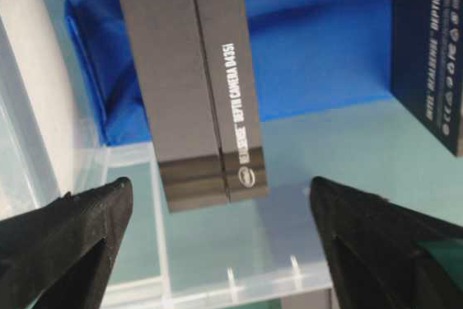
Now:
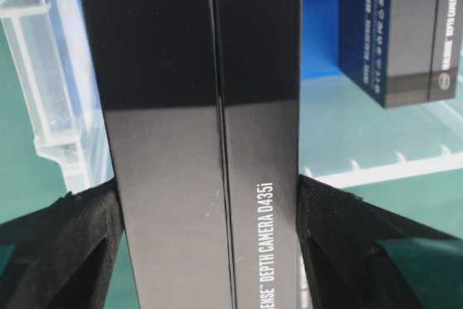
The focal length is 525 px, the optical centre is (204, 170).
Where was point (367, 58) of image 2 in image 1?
[431, 88]
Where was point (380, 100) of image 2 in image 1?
[449, 144]
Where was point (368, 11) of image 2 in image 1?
[435, 28]
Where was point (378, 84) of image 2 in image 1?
[447, 124]
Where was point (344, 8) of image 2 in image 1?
[400, 20]
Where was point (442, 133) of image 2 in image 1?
out of view
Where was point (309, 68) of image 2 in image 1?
[353, 93]
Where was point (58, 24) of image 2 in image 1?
[12, 75]
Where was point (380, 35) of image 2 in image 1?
[451, 62]
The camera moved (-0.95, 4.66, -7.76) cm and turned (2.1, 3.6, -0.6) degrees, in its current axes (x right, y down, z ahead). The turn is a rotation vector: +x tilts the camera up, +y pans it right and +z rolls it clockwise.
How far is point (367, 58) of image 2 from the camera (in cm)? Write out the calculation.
Match in image 1: (431, 88)
Lens distortion: small
With the camera's turn undone = (431, 88) rotated by (-2.1, -3.6, 0.6) degrees = (393, 112)
Parallax in y = 112 - 58 = 54 px
Pixels from centre = 112 - 170 = -58 px
Depth = (focal length · move down - pixels from centre · move ahead) / parallax = (525 · 4.66 - (-58) · (-7.76)) / 54 = (2446.5 - 450.08) / 54 = 1996.42 / 54 = 37.0 cm
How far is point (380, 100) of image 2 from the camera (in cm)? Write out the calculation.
Match in image 1: (449, 144)
Lens distortion: small
With the camera's turn undone = (449, 144) rotated by (-2.1, -3.6, 0.6) degrees = (410, 166)
Parallax in y = 166 - 100 = 66 px
Pixels from centre = 166 - 170 = -4 px
Depth = (focal length · move down - pixels from centre · move ahead) / parallax = (525 · 4.66 - (-4) · (-7.76)) / 66 = (2446.5 - 31.04) / 66 = 2415.46 / 66 = 36.6 cm
